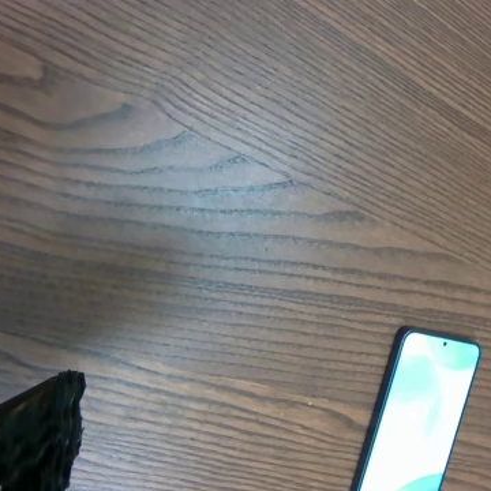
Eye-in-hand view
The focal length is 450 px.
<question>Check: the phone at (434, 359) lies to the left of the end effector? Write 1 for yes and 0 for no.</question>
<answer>0</answer>
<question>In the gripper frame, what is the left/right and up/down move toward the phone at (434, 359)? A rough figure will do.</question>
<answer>right by 10 cm, down by 13 cm</answer>
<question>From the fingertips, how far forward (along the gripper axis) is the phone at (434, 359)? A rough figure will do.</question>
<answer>17 cm</answer>
